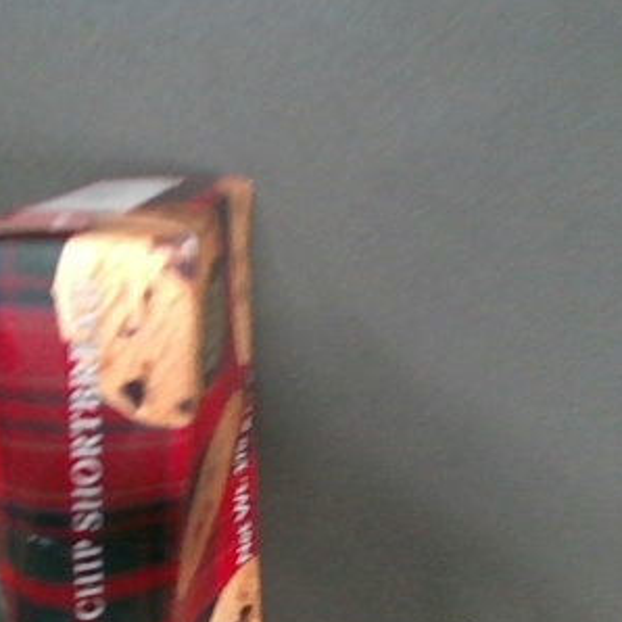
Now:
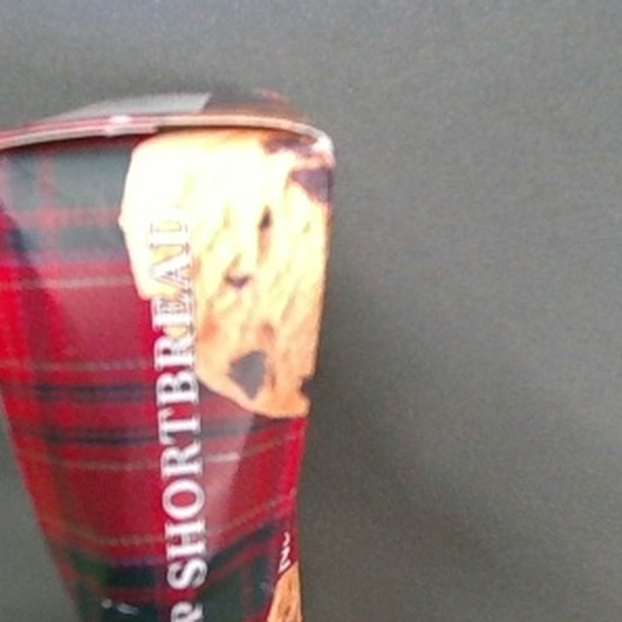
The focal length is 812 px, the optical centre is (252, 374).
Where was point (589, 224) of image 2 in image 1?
[460, 283]
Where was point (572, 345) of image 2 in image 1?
[452, 380]
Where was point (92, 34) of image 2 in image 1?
[59, 137]
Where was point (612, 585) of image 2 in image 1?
[496, 577]
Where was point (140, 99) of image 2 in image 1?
[98, 187]
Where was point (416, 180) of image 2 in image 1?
[320, 250]
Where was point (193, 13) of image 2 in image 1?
[139, 121]
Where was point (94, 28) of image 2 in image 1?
[61, 132]
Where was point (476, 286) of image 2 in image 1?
[372, 334]
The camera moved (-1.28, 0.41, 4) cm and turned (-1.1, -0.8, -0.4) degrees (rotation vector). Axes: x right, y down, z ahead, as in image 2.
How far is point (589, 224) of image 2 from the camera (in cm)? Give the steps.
In image 1: (460, 283)
Lens distortion: small
Without the rotation = (460, 283) rotated by (1.1, 0.8, 0.4) degrees = (473, 268)
Disparity in x = 473 - 589 = -116 px
Pixels from centre = 473 - 252 = 221 px
Depth = (focal length * move right - pixels from centre * move ahead) / disparity = (812 * (-1.28) - 221 * 4) / (-116) = (-1039.36 - 884) / (-116) = -1923.36 / (-116) = 16.6 cm
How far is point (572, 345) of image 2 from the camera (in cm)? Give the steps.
In image 1: (452, 380)
Lens distortion: small
Without the rotation = (452, 380) rotated by (1.1, 0.8, 0.4) degrees = (464, 366)
Disparity in x = 464 - 572 = -108 px
Pixels from centre = 464 - 252 = 212 px
Depth = (focal length * move right - pixels from centre * move ahead) / disparity = (812 * (-1.28) - 212 * 4) / (-108) = (-1039.36 - 848) / (-108) = -1887.36 / (-108) = 17.5 cm
